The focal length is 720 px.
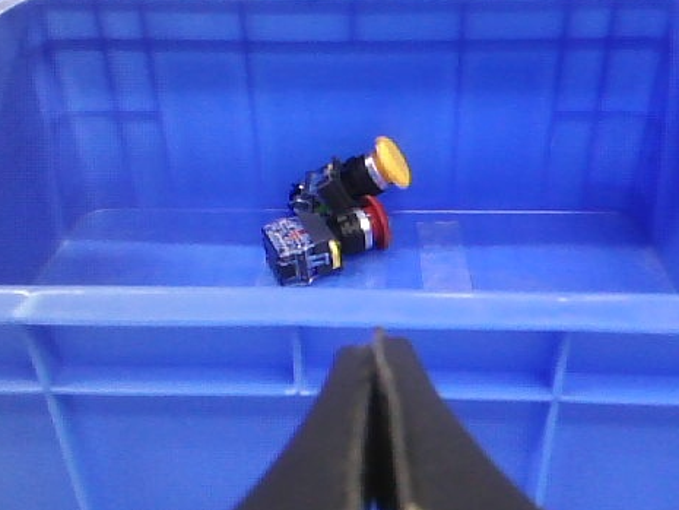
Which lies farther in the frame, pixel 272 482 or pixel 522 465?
pixel 522 465

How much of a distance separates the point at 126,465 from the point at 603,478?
14.2 cm

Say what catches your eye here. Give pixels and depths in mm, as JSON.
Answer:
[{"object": "box", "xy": [367, 307], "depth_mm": 184}, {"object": "red-capped button", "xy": [370, 227], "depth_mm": 466}, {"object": "yellow-capped button", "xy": [387, 165], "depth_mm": 464}]

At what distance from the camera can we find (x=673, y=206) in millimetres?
440

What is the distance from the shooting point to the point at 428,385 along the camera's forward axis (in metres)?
0.099

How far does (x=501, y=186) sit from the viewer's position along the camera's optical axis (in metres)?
0.502

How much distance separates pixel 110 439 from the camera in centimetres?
21.7

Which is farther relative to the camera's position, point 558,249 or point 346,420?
point 558,249

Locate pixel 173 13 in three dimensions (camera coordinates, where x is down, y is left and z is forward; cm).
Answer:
(-15.1, 10.5, 44.7)

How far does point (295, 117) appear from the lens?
48.1 centimetres

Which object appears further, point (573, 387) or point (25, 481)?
point (25, 481)

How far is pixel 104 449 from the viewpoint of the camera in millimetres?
220

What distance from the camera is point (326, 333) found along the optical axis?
187mm

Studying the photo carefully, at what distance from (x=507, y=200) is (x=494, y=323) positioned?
13.61 inches

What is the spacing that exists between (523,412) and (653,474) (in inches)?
1.88

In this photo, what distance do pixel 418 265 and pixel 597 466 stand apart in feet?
0.873

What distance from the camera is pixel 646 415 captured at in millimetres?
200

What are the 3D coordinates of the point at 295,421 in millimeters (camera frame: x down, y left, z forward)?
(47, 12, 209)
